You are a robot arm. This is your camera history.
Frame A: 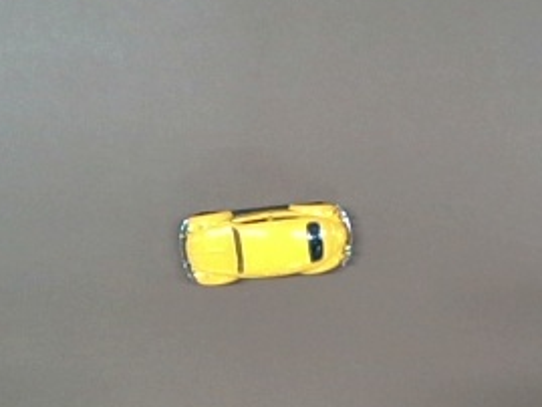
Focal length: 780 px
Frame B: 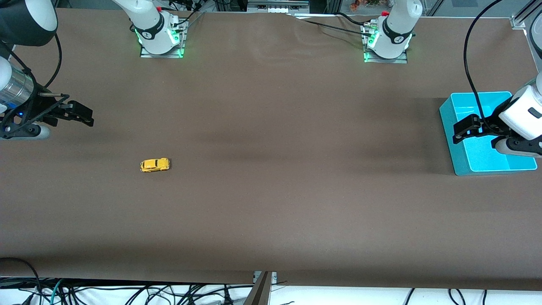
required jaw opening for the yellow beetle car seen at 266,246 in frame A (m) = 0.04
